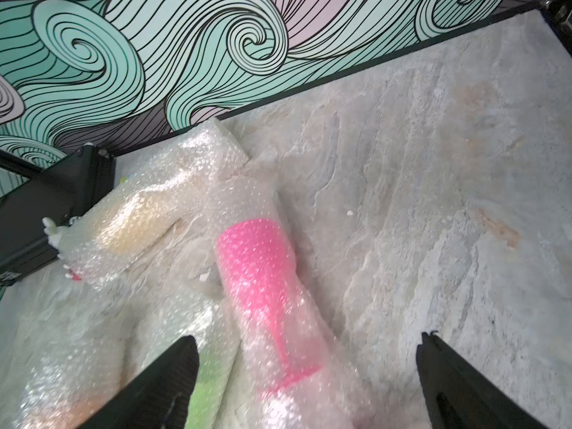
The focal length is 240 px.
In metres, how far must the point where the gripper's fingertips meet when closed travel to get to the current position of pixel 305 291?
0.19

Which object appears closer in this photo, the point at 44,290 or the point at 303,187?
the point at 303,187

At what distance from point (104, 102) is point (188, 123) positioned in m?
0.17

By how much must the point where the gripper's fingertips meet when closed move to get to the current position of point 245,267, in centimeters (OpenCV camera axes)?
(-5.3, 0.7, 18.7)

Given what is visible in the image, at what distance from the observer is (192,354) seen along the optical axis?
0.322ft

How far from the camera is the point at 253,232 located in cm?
29.8

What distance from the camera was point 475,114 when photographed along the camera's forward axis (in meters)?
0.32

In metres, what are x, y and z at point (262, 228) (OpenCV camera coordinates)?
(-0.028, 0.016, 0.303)

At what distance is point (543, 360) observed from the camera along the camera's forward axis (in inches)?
8.31

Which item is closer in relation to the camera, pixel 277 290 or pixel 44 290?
pixel 277 290

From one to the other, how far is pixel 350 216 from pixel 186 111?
437mm

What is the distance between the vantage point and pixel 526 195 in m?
0.26

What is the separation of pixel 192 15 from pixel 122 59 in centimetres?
16.5

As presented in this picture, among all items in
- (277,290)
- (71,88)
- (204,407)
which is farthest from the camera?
(71,88)

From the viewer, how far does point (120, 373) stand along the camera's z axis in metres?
0.37

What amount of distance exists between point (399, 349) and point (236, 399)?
0.674ft

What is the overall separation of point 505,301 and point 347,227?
18.4 centimetres

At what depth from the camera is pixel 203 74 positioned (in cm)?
48.0

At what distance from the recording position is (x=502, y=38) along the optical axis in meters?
0.35

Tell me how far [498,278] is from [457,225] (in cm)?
6.6

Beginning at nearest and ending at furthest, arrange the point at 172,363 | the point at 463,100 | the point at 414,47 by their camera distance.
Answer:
the point at 172,363, the point at 463,100, the point at 414,47

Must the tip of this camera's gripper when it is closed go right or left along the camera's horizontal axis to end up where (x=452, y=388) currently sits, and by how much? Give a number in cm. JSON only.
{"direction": "right", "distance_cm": 4.6}

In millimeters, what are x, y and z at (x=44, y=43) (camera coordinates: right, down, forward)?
(-412, -273, 438)

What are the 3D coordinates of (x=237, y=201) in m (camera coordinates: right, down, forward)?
(-0.063, -0.016, 0.321)

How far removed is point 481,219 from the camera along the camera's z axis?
0.27 meters

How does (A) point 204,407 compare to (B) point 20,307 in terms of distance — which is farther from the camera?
(B) point 20,307

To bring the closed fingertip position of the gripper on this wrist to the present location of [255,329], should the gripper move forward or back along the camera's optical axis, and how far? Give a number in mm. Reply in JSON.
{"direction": "forward", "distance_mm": 168}
